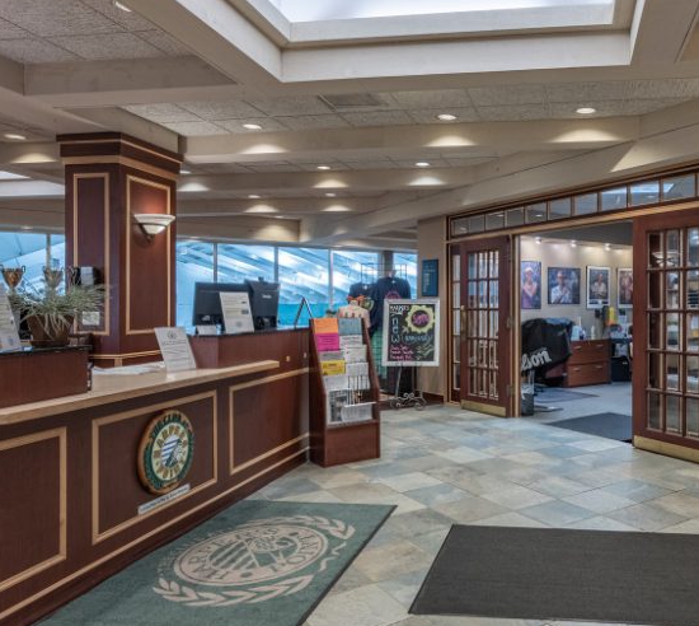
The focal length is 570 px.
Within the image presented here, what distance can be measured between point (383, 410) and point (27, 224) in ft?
21.7

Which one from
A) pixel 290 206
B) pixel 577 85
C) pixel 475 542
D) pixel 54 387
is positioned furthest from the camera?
pixel 290 206

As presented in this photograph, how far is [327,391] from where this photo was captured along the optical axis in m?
5.17

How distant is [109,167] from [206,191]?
2620 mm

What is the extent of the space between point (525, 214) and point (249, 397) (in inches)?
169

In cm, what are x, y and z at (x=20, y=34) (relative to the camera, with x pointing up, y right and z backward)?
(175, -207, -359)

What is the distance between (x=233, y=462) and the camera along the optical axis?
4203 mm

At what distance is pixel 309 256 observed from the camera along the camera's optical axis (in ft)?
45.0

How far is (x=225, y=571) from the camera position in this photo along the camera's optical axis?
3125 millimetres

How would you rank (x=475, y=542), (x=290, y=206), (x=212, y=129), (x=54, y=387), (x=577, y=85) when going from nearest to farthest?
1. (x=54, y=387)
2. (x=475, y=542)
3. (x=577, y=85)
4. (x=212, y=129)
5. (x=290, y=206)

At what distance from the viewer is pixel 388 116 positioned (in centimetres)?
519

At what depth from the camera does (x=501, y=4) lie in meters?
3.60

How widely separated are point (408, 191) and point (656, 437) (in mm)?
4547

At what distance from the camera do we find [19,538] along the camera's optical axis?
2.57m

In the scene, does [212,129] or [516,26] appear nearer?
[516,26]

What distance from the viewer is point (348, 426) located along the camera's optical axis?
206 inches

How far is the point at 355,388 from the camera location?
5.39m

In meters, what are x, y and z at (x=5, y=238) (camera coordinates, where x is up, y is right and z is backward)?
(1.36, -6.26, -10.46)

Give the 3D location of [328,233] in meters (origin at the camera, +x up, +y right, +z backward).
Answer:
(1.52, -0.40, -10.97)

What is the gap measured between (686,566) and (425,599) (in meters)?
1.51

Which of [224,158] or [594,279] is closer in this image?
[224,158]

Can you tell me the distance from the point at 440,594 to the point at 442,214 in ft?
19.9

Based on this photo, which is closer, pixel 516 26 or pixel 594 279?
pixel 516 26
